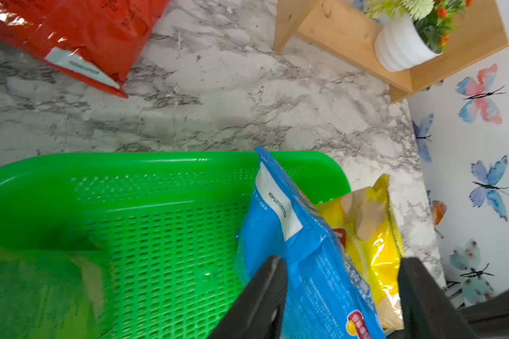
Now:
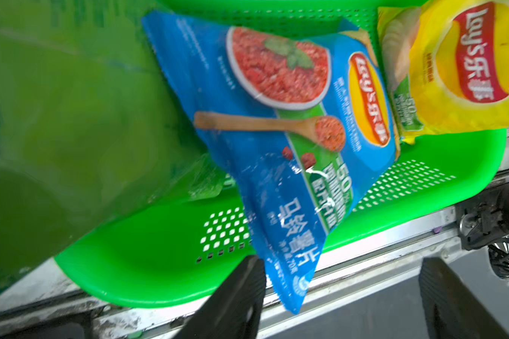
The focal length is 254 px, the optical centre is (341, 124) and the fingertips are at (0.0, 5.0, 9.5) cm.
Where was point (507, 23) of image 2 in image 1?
[352, 250]
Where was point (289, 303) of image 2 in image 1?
out of view
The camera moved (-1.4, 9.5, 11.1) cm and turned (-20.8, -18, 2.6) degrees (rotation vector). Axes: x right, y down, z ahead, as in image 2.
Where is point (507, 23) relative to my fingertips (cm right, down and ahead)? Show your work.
Match in image 1: (352, 250)
Lens distortion: small, but non-square pixels can throw off triangulation
Depth by eye ~ 18.9 cm
Right of the camera ~ 12.4 cm
Down from the camera ~ -7.1 cm
From the fingertips = (right, down, depth) - fingertips = (12.4, -7.1, 18.9) - (0.0, 5.0, 9.5) = (12.4, -12.1, 9.4) cm
Would the fingertips close on that exact spot? no
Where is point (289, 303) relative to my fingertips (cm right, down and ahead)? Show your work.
Match in image 1: out of view, so can't triangulate
Depth by eye ~ 12.5 cm
Right of the camera ~ -2.6 cm
Down from the camera ~ 8.3 cm
From the fingertips = (right, down, depth) - fingertips = (-2.6, 8.3, 12.5) - (0.0, 5.0, 9.5) = (-2.6, 3.3, 3.0) cm
Would the fingertips close on that exact spot? no
